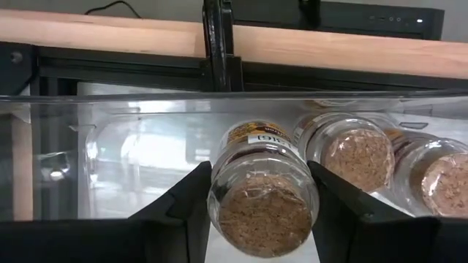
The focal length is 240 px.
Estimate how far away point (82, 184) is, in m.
0.179
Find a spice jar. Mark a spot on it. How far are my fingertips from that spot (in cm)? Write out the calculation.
Where the fingertips would meet: at (257, 174), depth ≈ 11.0 cm
Spice jar: at (264, 194), depth ≈ 7.0 cm
Forward = object depth - fingertip depth = 7.0 - 11.0 = -4.0 cm
Right of the fingertips ≈ -0.2 cm
Down from the fingertips ≈ -0.1 cm
Total distance = sqrt(forward^2 + right^2 + down^2) = sqrt((-4.0)^2 + (-0.2)^2 + (-0.1)^2) = 4.0 cm
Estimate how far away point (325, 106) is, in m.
0.137
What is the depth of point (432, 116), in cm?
15.4
